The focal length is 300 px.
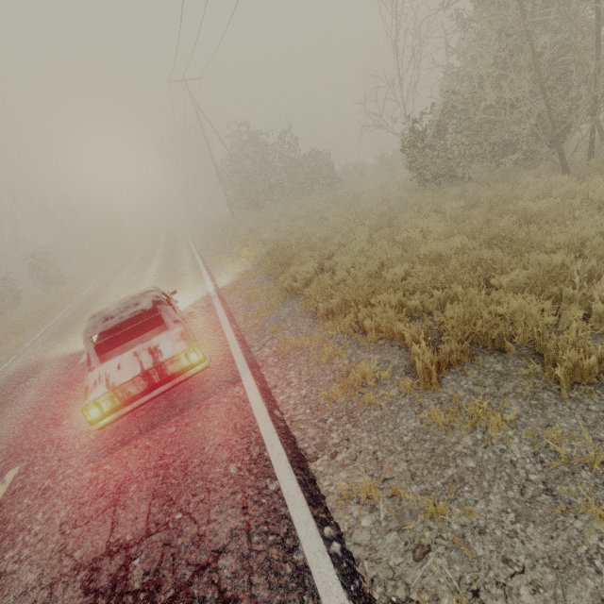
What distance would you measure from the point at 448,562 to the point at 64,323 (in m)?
15.3

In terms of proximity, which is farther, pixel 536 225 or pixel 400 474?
pixel 536 225

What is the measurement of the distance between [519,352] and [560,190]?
570 cm

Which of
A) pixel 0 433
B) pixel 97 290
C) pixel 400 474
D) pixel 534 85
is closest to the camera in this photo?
pixel 400 474

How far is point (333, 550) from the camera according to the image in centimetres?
241

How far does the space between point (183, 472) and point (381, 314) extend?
339 centimetres

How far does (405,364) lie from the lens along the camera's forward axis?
4188 millimetres

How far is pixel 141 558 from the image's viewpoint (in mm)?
2756

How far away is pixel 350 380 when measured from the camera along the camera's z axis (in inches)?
167

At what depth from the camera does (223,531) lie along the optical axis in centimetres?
276

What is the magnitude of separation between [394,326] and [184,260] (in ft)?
49.7

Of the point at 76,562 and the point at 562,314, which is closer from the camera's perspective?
the point at 76,562

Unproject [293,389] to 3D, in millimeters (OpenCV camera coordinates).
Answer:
(-119, 1292, 4469)

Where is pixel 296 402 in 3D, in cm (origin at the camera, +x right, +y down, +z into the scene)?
(-7, 140, 420)

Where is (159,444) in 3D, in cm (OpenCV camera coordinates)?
(-191, 191, 404)

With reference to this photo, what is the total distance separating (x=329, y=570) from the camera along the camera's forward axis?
2.28 m

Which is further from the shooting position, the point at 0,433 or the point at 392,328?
the point at 0,433

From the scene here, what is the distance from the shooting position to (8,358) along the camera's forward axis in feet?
37.6

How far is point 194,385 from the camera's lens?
5.09m

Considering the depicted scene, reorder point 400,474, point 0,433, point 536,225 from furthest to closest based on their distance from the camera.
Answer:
point 536,225 → point 0,433 → point 400,474
